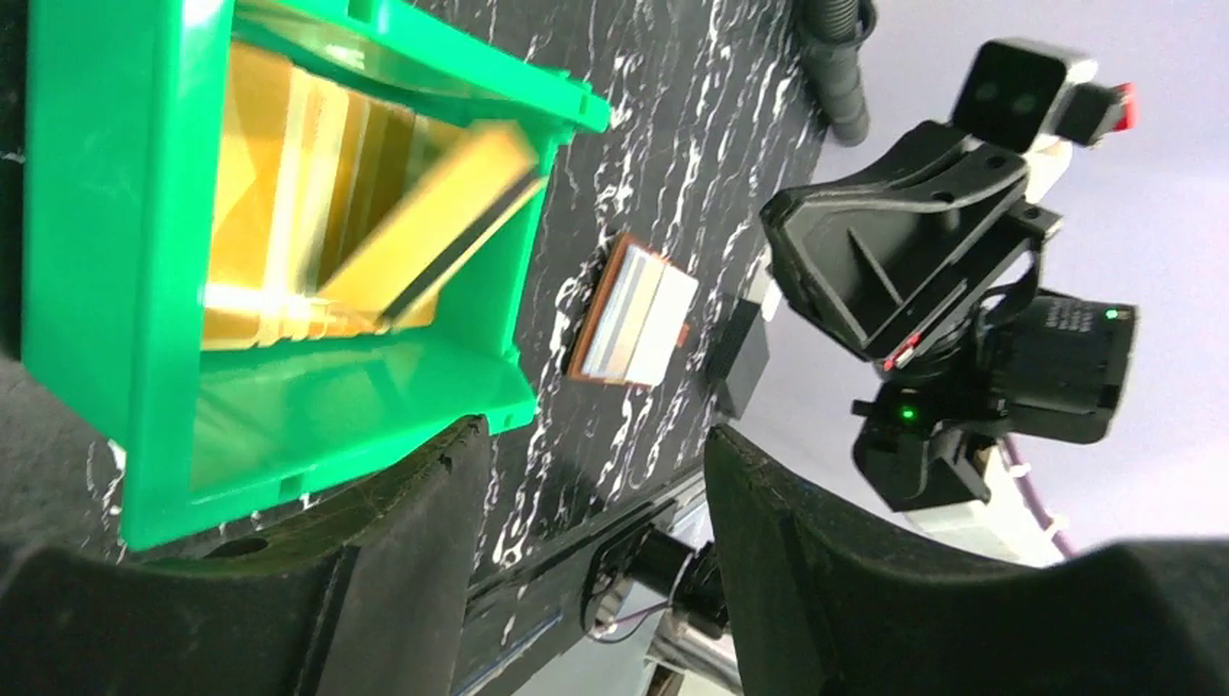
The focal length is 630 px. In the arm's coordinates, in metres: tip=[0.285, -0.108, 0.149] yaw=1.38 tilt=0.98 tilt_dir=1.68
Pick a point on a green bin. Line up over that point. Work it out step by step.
Green bin: pixel (113, 83)
Where the gripper would land: (299, 283)
Error right in the picture ≈ -0.037 m
Error up in the picture ≈ 0.072 m
Picture right, in the arm's axes = (cos(yaw), sin(yaw)) = (cos(1.38), sin(1.38)) = (0.190, 0.982)
Picture up, in the arm's axes = (-sin(yaw), cos(yaw)) = (-0.982, 0.190)
Move = error right × picture right + error up × picture up = -0.037 × (0.190, 0.982) + 0.072 × (-0.982, 0.190) = (-0.078, -0.023) m
Target = tip + move = (0.285, -0.108) + (-0.078, -0.023) = (0.207, -0.131) m
Distance to move = √((-0.078)² + (-0.023)²) = 0.081 m
Lined up before moving (within 0.02 m)? 0.081 ≥ 0.02, so no
